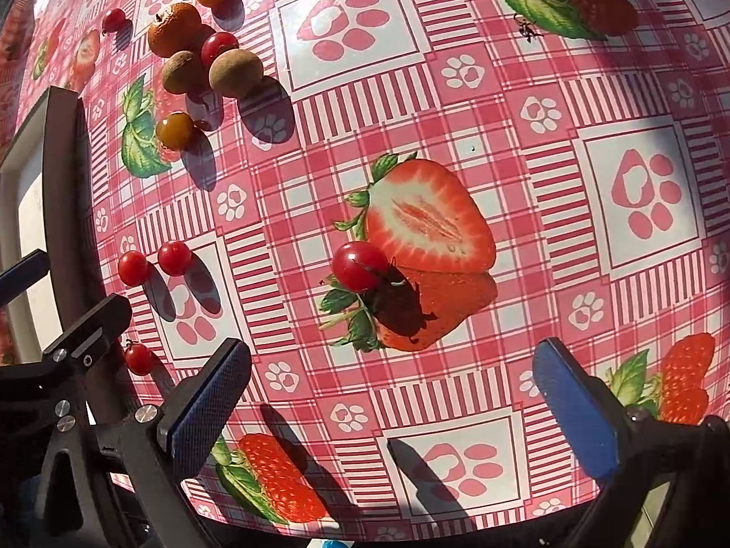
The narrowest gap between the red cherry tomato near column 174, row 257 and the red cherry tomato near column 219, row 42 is 9.5 centimetres.
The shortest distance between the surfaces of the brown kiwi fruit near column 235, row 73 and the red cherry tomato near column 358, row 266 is 8.9 centimetres.
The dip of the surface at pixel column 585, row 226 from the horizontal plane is 0°.
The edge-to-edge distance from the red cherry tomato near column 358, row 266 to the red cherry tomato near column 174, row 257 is 8.3 centimetres.
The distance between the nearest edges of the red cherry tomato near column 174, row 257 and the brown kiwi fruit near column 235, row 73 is 7.8 centimetres.
